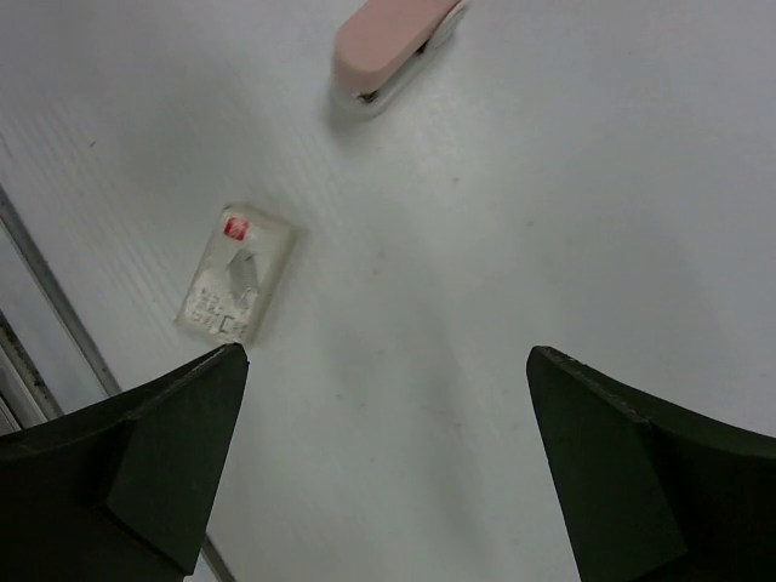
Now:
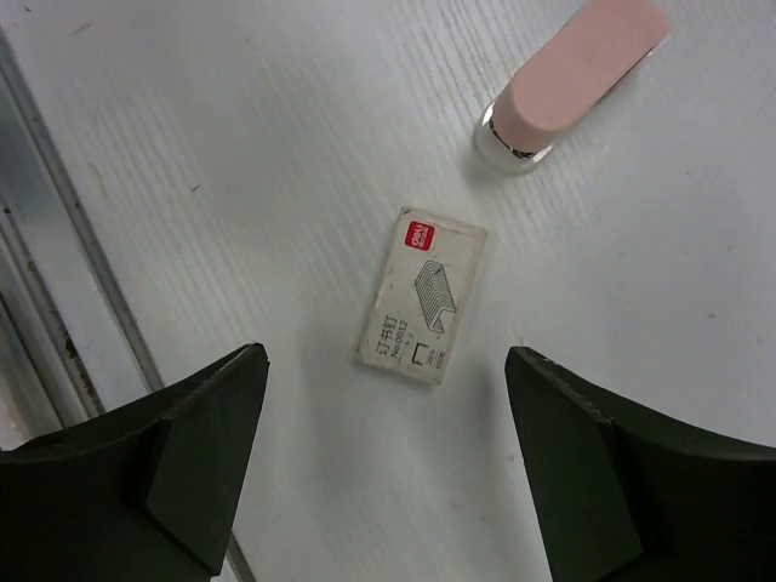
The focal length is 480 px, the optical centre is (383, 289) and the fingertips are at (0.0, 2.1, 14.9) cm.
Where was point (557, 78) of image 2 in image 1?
[371, 32]
